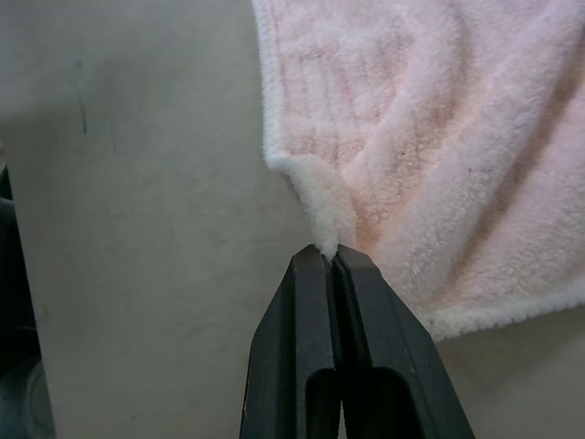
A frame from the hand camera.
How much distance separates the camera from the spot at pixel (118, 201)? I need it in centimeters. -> 17.9 cm
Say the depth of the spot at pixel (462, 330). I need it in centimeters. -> 9.5 cm
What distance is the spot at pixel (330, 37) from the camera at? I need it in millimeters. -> 166 mm
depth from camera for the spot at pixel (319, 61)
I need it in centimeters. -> 16.0 cm
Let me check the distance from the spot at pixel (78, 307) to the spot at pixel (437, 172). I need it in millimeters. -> 160 mm
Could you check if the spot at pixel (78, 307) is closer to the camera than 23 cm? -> yes
